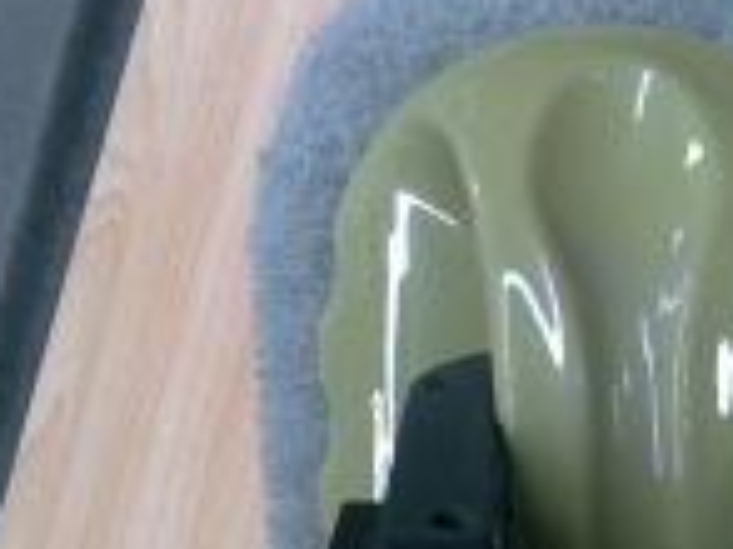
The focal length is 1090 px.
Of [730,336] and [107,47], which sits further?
[107,47]

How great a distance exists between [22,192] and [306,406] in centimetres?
135.0

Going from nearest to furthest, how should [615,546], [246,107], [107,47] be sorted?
[615,546], [246,107], [107,47]

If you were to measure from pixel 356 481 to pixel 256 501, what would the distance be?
26.4 cm

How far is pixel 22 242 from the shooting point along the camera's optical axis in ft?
4.590

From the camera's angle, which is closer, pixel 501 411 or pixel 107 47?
pixel 501 411

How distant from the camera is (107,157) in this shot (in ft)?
1.466

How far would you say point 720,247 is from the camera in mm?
85

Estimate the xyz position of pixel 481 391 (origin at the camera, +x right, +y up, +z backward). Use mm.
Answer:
(10, -10, -93)

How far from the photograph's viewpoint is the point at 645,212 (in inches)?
3.44

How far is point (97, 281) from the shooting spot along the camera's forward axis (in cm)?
43.8

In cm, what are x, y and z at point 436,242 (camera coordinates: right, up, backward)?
(0.7, 0.3, -10.2)

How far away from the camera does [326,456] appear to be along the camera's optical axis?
125mm

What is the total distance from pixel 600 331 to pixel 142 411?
344 mm

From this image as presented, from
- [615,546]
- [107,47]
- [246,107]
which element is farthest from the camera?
[107,47]

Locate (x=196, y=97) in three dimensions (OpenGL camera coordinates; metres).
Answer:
(-0.061, 0.065, -0.424)

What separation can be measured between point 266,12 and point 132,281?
0.368 ft

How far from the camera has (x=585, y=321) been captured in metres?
0.087

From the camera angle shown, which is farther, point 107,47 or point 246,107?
point 107,47

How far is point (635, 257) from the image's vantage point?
8.7 centimetres

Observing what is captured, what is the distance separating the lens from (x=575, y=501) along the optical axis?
84 mm
